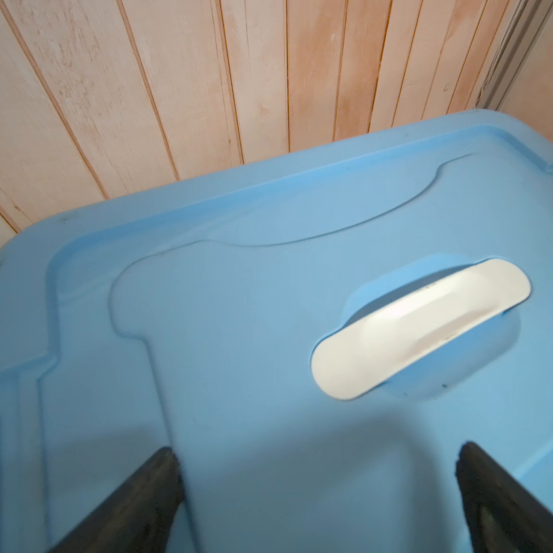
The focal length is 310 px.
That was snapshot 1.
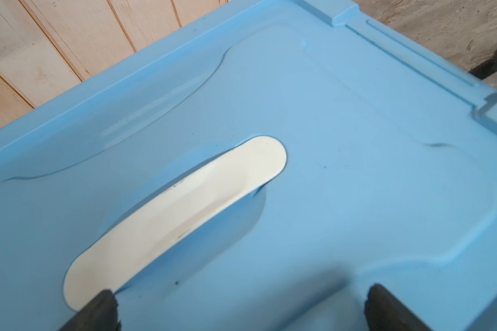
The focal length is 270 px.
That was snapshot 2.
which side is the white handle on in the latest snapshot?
Left

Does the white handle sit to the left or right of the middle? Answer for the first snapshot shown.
Right

